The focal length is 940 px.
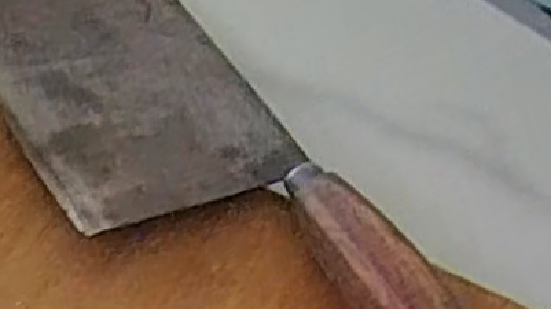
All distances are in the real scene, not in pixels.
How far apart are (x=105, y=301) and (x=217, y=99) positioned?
0.368 ft

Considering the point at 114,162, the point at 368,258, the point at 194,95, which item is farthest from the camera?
the point at 194,95

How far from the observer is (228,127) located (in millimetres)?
386

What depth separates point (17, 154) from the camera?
357 millimetres

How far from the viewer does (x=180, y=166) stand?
0.362m

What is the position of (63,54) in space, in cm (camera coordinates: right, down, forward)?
(-9.3, -4.4, 40.6)

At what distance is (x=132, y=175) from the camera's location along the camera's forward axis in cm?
35.3

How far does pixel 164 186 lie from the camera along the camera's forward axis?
1.157ft

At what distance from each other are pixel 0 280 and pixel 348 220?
0.126 meters

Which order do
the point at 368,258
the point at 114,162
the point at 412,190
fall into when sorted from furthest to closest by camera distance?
the point at 412,190 > the point at 114,162 > the point at 368,258

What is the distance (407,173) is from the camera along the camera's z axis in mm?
465

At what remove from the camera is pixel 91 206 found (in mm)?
338

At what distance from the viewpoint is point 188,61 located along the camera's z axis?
0.420m

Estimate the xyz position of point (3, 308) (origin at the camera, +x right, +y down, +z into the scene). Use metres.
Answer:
(-0.094, 0.053, 0.317)

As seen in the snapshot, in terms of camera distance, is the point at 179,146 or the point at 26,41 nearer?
the point at 179,146

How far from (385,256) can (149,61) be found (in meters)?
0.150

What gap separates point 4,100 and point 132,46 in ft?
0.225

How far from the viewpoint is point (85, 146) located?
0.362 metres

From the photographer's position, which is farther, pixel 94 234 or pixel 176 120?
pixel 176 120

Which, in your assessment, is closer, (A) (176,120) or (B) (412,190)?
(A) (176,120)

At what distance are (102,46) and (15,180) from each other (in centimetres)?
9.0

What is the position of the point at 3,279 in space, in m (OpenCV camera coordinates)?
(-0.096, 0.044, 0.323)

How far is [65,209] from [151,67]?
0.314 feet
